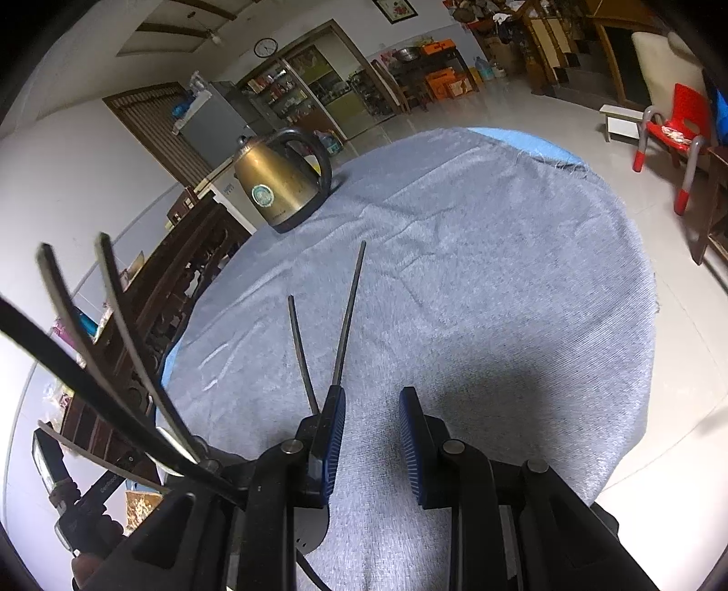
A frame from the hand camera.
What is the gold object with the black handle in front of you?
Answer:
It is a kettle.
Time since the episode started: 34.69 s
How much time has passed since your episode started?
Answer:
34.69 s have passed since the episode started.
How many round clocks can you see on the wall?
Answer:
There is one round clock on the wall.
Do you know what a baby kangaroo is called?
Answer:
A joey
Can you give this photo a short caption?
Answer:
Gripper over a grey cloth-covered table
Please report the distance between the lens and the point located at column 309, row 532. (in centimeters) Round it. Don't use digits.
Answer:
fifteen centimetres
